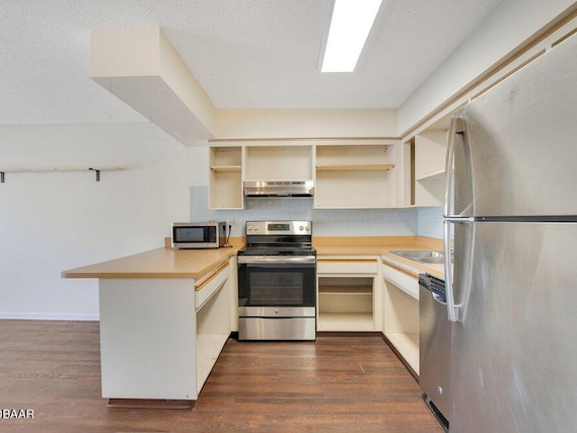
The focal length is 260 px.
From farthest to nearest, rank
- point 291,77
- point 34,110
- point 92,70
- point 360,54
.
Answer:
1. point 34,110
2. point 291,77
3. point 360,54
4. point 92,70

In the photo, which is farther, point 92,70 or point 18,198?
point 18,198

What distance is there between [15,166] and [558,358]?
468 centimetres

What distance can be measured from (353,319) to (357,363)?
63 cm

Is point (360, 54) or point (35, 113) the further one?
point (35, 113)

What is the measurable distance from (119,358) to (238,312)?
3.55ft

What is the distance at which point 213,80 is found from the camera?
2.10m

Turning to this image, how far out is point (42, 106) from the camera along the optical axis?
2.50 m

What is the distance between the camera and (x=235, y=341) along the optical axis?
2.46 metres

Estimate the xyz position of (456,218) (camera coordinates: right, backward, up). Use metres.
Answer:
(0.67, -1.07, -0.01)

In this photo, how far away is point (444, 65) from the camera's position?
1.89m

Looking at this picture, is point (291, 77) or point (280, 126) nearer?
point (291, 77)

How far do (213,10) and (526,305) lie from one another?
6.09 ft

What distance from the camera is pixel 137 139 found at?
297cm

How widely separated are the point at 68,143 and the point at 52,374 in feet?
8.11

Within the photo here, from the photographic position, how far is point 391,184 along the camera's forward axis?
286 centimetres

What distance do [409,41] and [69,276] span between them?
247cm

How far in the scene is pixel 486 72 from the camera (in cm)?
149

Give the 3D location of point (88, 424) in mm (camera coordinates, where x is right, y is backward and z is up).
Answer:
(-1181, -1468, -1228)

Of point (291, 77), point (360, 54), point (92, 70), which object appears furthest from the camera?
point (291, 77)

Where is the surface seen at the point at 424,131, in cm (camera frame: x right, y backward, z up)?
(121, -236, 76)

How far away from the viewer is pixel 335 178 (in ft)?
9.92

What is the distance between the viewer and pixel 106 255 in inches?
118
